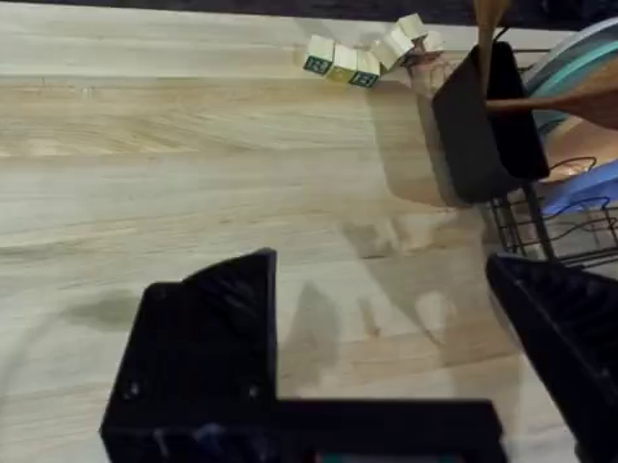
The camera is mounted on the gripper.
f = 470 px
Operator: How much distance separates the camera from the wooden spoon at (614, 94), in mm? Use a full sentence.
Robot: The wooden spoon at (614, 94) appears at a camera distance of 433 mm.
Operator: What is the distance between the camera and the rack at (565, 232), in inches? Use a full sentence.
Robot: The camera is separated from the rack at (565, 232) by 25.8 in.
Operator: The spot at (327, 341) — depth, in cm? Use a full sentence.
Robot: The distance between the lens and the spot at (327, 341) is 51.3 cm.
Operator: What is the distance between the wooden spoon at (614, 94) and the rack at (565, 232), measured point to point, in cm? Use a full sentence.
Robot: Going straight from the wooden spoon at (614, 94) to the rack at (565, 232) covers 26.3 cm.
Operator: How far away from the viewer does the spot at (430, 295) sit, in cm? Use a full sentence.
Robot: Looking through the camera, the spot at (430, 295) is about 56.8 cm away.
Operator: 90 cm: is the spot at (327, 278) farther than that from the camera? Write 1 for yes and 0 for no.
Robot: 0
